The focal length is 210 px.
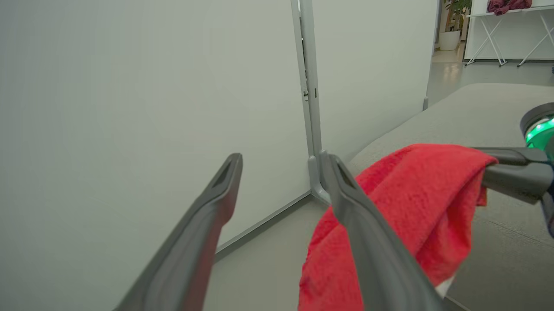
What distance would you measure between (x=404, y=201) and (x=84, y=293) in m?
0.768

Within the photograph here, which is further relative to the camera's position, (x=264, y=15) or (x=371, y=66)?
(x=371, y=66)

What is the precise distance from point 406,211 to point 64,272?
0.729 m

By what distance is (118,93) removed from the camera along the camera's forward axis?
449 millimetres

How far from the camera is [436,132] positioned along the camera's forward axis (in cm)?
61.6

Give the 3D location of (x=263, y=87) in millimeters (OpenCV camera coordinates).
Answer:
(-40, -192, 656)

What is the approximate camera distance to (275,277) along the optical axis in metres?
0.663

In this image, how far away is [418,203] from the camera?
14.6 cm

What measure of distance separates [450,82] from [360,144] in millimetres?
2569

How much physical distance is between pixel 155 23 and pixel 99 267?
2.006 ft

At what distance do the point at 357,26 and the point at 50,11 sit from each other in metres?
0.882

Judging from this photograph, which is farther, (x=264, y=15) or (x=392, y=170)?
(x=264, y=15)

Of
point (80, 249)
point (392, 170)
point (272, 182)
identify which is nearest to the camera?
point (392, 170)

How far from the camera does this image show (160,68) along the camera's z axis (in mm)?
482

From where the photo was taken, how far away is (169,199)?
1.896 feet

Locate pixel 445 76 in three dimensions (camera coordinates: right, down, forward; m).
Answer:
(2.443, -1.053, 2.975)

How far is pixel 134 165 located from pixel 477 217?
73.8 cm

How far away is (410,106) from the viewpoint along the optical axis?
1.224 m

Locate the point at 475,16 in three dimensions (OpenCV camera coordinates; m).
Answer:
(2.996, -2.003, 3.004)

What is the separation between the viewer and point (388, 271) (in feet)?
0.185

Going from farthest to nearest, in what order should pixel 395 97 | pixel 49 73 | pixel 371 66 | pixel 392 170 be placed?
1. pixel 395 97
2. pixel 371 66
3. pixel 49 73
4. pixel 392 170

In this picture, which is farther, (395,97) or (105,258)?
(395,97)

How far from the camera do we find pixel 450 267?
0.145m
